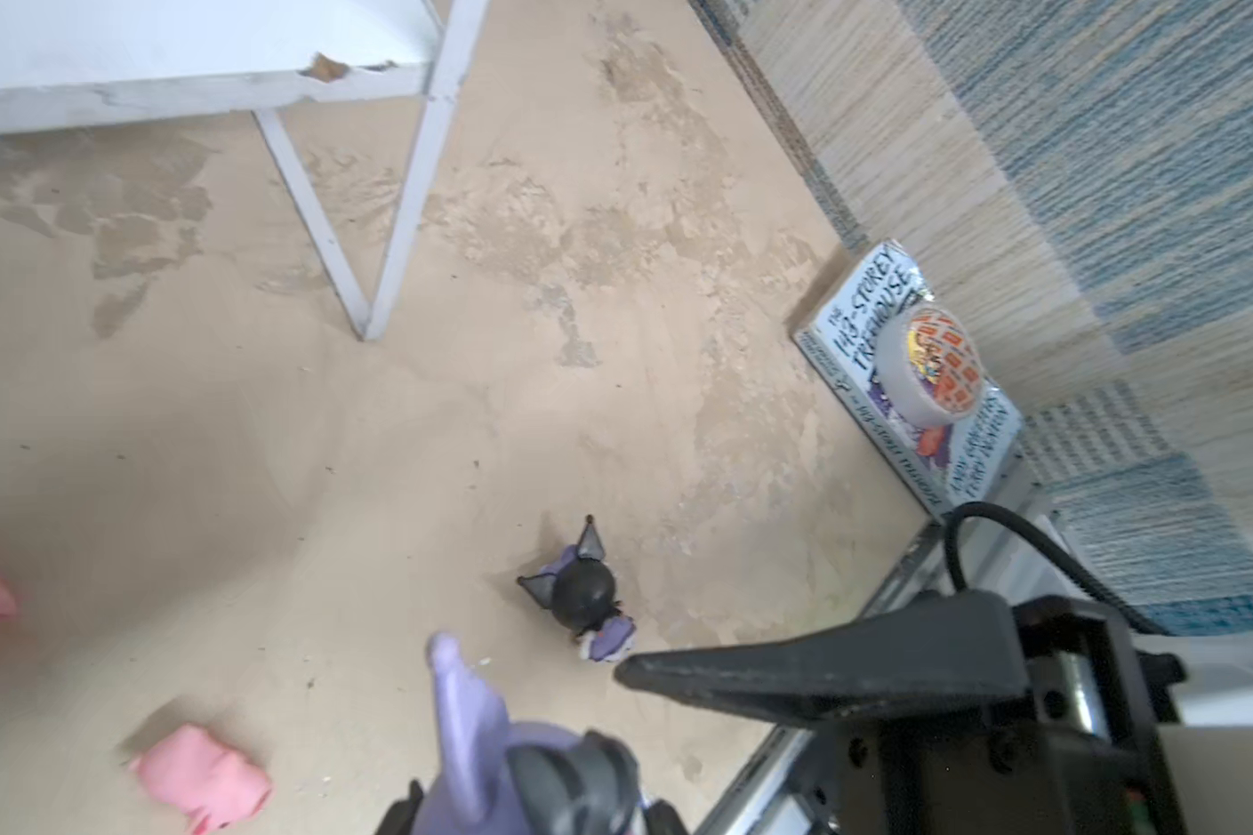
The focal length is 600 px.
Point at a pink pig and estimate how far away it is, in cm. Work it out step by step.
Position in the image: (201, 776)
Opposite edges: (163, 740), (244, 819)
Span in the image = sqrt((244 - 163)^2 + (819 - 740)^2) = 113 px
Real span: about 4.1 cm
Depth = focal length * real span / span in the image = 600 * 4.1 / 113 = 21.8 cm
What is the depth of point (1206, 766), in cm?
10.7
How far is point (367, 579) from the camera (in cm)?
29.6
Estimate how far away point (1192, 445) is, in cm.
46.3
